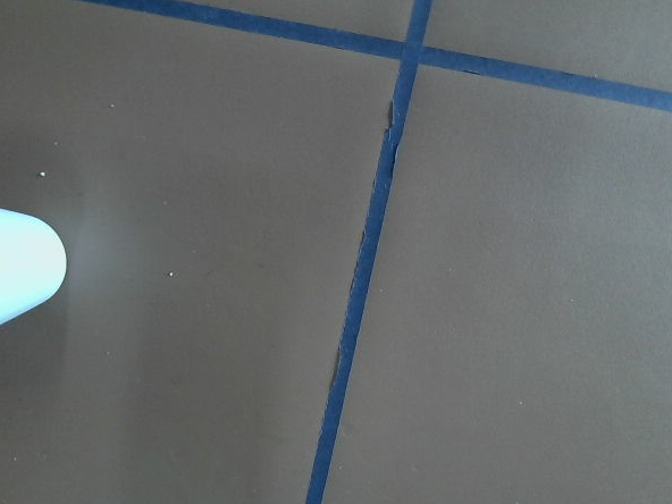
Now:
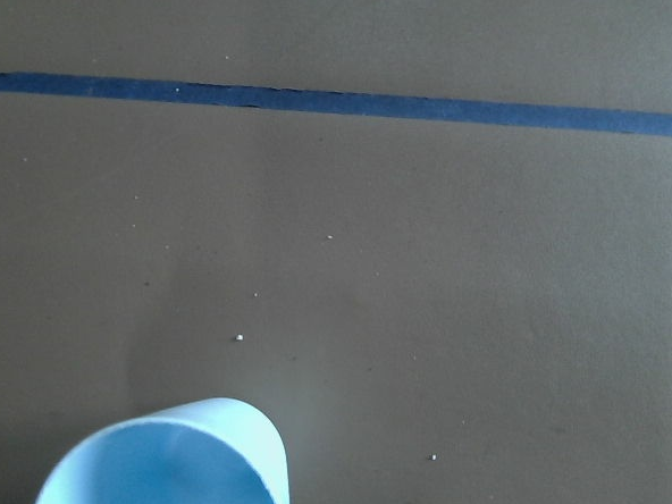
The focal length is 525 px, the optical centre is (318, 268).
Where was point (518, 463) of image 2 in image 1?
[228, 284]
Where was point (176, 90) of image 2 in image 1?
out of view
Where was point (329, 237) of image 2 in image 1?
[112, 106]
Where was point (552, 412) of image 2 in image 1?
[256, 251]
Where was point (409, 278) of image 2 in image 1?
[165, 142]
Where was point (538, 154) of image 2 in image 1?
[270, 58]
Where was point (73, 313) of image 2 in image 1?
out of view
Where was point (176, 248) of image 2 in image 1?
[0, 100]
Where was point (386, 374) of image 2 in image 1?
[143, 210]
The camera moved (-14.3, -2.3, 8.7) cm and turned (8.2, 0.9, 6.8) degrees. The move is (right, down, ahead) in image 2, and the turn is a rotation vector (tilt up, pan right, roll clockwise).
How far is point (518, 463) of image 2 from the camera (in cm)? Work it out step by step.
Same point in image 1: (228, 284)
Lens distortion: small
Corrected for the turn = (228, 284) rotated by (-8.2, -0.9, -6.8) degrees = (225, 371)
Parallax in x = 225 - 518 = -293 px
Pixels from centre = 225 - 318 = -93 px
Depth = (focal length * move right - pixels from centre * move ahead) / parallax = (525 * (-14.3) - (-93) * 8.7) / (-293) = (-7507.5 - (-809.1)) / (-293) = -6698.4 / (-293) = 22.9 cm
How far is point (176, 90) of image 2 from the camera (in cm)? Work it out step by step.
Same point in image 1: out of view, so can't triangulate
Estimated depth: about 24.3 cm
